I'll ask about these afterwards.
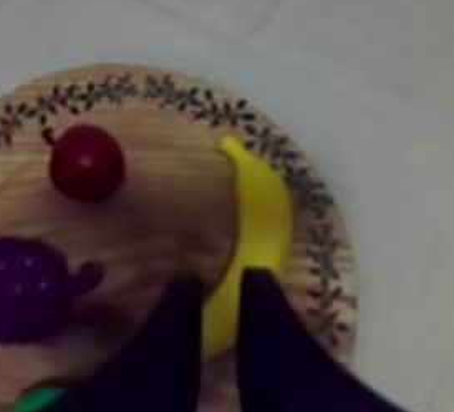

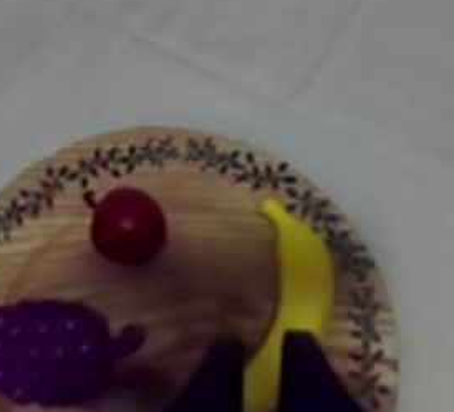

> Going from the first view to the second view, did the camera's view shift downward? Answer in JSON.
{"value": "no"}
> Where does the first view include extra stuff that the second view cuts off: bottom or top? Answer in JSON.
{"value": "bottom"}
